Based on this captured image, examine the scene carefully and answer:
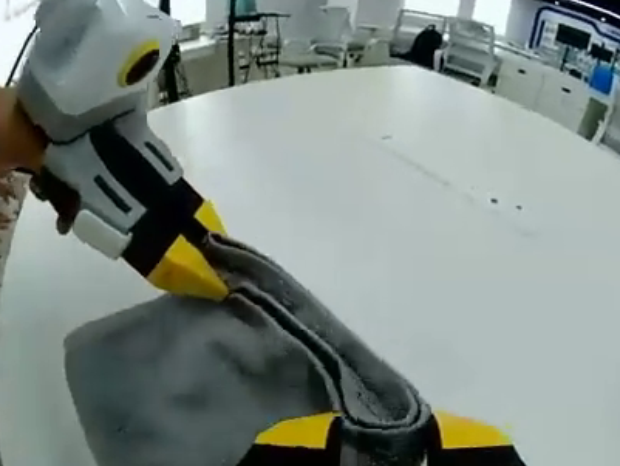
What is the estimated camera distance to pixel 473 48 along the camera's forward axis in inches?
87.59

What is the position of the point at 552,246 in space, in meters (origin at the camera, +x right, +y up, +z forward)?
(0.267, -0.009, 0.293)

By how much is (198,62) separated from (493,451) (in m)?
2.556

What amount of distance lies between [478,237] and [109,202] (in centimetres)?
32.0

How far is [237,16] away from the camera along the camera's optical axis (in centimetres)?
160.7

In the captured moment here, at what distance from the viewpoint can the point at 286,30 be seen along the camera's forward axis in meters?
4.194

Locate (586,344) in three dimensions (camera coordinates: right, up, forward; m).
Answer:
(0.233, -0.091, 0.194)

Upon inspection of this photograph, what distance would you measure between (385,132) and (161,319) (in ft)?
1.452

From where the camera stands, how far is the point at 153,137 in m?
0.210

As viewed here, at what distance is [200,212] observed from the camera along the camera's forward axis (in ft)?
0.702

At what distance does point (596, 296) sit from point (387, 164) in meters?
0.304

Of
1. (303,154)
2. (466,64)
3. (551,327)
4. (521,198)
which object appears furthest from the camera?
(466,64)

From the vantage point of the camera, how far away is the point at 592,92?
1744mm

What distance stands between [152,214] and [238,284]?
0.069m

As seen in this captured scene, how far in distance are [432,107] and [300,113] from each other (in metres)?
0.287

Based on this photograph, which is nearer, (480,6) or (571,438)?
(571,438)

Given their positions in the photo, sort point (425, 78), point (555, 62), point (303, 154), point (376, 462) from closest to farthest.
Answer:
1. point (376, 462)
2. point (303, 154)
3. point (425, 78)
4. point (555, 62)

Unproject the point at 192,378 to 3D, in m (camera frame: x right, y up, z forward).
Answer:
(-0.070, -0.079, 0.166)

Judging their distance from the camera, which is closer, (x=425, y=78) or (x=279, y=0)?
(x=425, y=78)

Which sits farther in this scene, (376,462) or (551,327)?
(551,327)

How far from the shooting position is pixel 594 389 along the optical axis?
16.1cm

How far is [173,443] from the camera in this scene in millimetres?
135

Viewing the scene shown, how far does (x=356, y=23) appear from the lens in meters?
3.577
